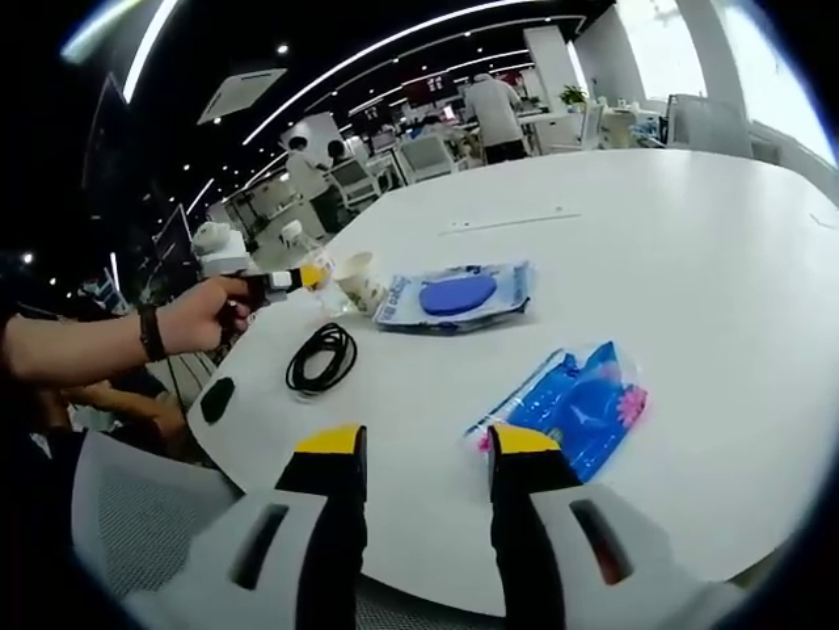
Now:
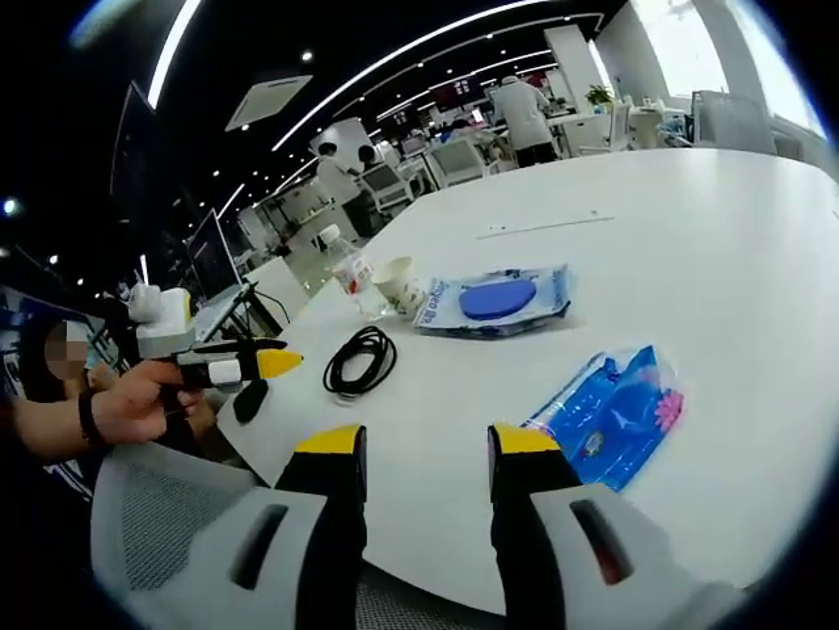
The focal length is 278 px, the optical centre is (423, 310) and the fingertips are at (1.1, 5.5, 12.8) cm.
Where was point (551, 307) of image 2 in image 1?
[510, 303]
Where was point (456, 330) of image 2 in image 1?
[416, 326]
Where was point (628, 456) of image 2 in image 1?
[590, 452]
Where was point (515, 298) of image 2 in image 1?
[475, 294]
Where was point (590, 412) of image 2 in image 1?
[549, 408]
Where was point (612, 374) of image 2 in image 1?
[572, 370]
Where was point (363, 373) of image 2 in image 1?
[324, 370]
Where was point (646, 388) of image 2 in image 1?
[607, 384]
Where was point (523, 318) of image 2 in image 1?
[483, 314]
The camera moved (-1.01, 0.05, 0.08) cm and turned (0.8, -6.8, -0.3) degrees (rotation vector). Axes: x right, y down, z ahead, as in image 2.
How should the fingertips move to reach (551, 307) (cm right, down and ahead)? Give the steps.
In image 1: (510, 303)
Lens distortion: small
Without the rotation = (510, 303) rotated by (-0.8, 6.8, 0.3) degrees = (548, 307)
Shift in x = 548 - 551 = -3 px, too small to triangulate
Depth ≈ 29.4 cm
Right of the camera ≈ 14.5 cm
Down from the camera ≈ -0.3 cm
From the fingertips = (right, down, depth) - fingertips = (14.5, -0.3, 29.4) - (1.1, 5.5, 12.8) = (13.4, -5.8, 16.6) cm
Between the fingers? no
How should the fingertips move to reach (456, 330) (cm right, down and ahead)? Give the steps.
In image 1: (416, 326)
Lens distortion: small
Without the rotation = (416, 326) rotated by (-0.8, 6.8, 0.3) degrees = (449, 330)
Shift in x = 449 - 456 = -7 px, too small to triangulate
Depth ≈ 35.1 cm
Right of the camera = (x - centre x) × depth / focal length = (456 - 423) × 35.1 / 278 = 4.2 cm
Down from the camera = (y - centre y) × depth / focal length = (330 - 310) × 35.1 / 278 = 2.5 cm
From the fingertips = (right, down, depth) - fingertips = (4.2, 2.5, 35.1) - (1.1, 5.5, 12.8) = (3.1, -3.0, 22.3) cm
Between the fingers? no
